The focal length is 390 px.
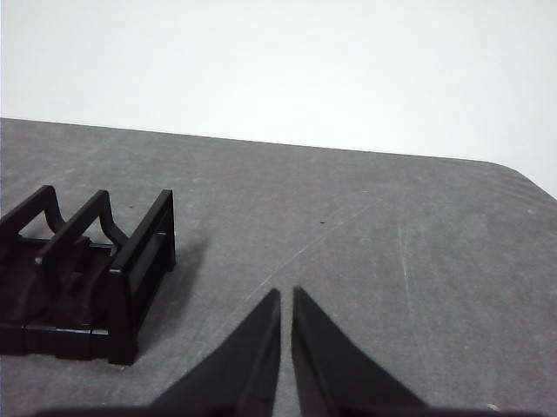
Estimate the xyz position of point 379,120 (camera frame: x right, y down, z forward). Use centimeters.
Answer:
(17.0, -15.9, 71.5)

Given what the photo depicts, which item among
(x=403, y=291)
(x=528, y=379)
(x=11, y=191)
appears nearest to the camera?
(x=528, y=379)

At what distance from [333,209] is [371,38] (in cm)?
32.9

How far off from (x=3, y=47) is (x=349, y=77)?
0.591 m

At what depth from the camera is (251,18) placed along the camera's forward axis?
0.642 m

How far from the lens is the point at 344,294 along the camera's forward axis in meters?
0.358

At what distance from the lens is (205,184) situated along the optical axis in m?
0.540

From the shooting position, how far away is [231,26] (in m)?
0.648

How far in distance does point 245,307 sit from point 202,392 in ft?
0.872

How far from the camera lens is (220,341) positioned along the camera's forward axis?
295 mm

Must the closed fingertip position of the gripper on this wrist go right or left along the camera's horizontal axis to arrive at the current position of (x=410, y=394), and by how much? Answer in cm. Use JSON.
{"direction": "right", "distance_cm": 2.1}

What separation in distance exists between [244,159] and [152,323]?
15.01 inches

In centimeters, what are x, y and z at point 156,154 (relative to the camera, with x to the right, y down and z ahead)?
(-20.5, -8.4, 62.3)

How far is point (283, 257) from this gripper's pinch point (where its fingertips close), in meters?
0.279

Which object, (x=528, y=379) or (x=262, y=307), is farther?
(x=528, y=379)

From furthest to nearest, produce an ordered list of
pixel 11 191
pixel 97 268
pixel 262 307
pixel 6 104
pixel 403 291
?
pixel 6 104, pixel 11 191, pixel 403 291, pixel 97 268, pixel 262 307

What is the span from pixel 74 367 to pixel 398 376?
0.730 ft

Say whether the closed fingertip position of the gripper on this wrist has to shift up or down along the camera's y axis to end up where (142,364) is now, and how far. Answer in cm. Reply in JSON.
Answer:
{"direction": "down", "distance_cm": 7.8}

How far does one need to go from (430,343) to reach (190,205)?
0.307 metres

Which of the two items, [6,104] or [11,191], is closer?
[11,191]

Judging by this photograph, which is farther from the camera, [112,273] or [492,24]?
[492,24]

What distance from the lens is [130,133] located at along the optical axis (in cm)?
69.9

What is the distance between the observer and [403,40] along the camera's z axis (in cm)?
65.5

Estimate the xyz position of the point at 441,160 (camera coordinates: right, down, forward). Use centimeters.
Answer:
(29.7, -9.0, 74.9)

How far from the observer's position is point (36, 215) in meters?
0.309

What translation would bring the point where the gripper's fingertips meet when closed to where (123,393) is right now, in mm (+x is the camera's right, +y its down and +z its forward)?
(-104, 88, 126)

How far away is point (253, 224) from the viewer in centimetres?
45.4
